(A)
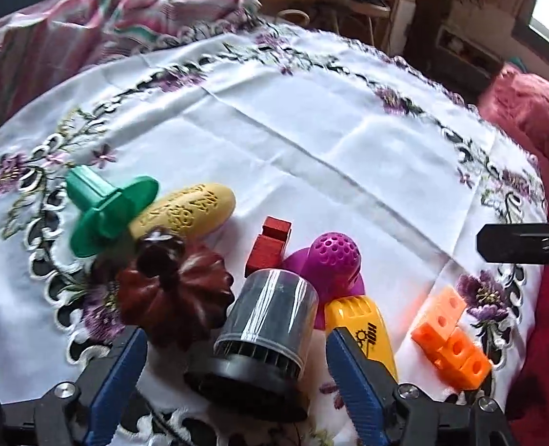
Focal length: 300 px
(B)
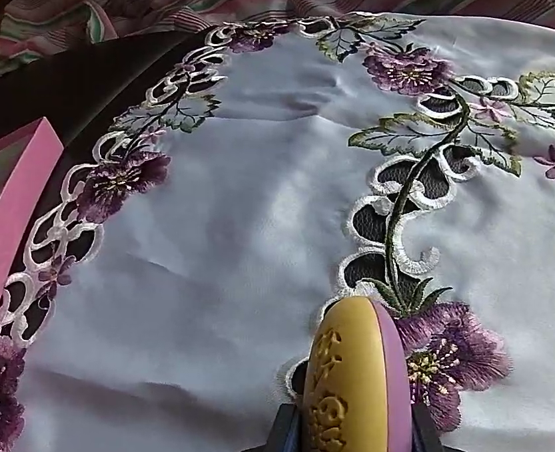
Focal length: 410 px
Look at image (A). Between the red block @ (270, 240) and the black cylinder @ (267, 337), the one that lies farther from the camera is the red block.
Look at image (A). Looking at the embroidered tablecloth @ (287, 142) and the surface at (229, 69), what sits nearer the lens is the embroidered tablecloth @ (287, 142).
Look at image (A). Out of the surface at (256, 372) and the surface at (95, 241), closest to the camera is the surface at (256, 372).
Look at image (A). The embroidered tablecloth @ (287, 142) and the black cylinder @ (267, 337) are 19.8 centimeters apart.
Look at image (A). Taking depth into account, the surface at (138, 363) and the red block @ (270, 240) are 9.7 centimeters apart.
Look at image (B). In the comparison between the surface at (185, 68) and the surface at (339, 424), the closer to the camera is the surface at (339, 424).
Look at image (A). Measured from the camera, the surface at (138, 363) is 9.2 centimeters away.
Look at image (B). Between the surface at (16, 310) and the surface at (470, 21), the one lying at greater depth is the surface at (470, 21).
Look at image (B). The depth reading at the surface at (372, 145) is 21.2 centimeters.
